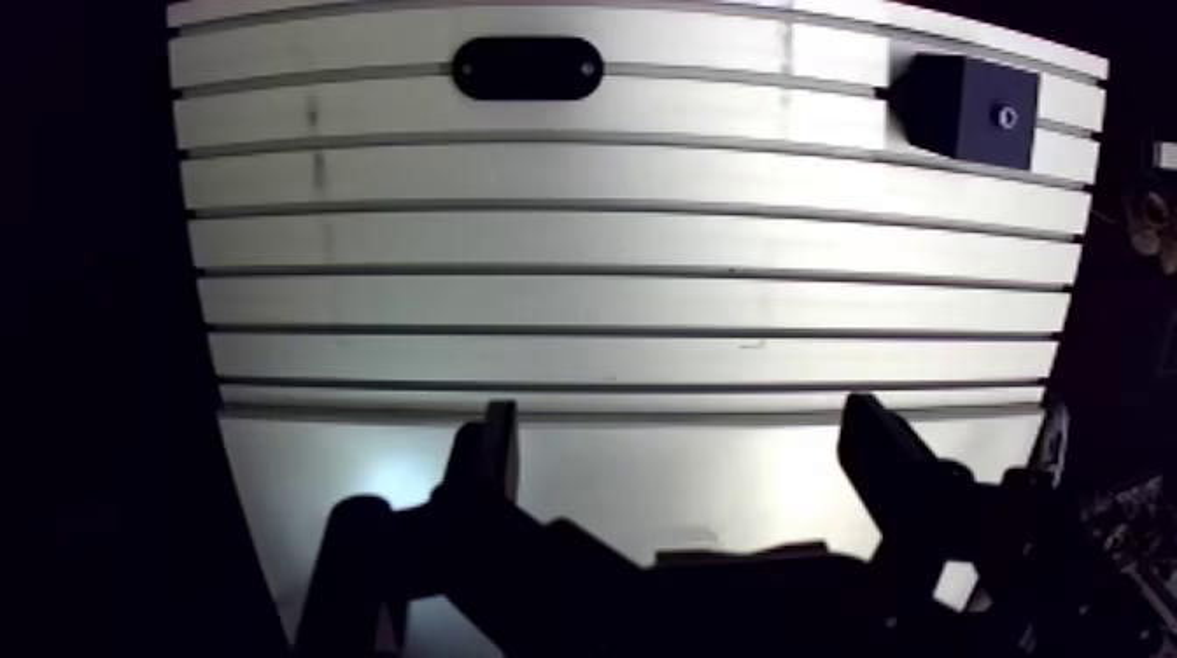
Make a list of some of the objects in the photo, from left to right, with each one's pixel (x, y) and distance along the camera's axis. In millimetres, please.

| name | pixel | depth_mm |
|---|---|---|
| black oval plate | [538, 69] | 432 |
| black box | [960, 107] | 382 |

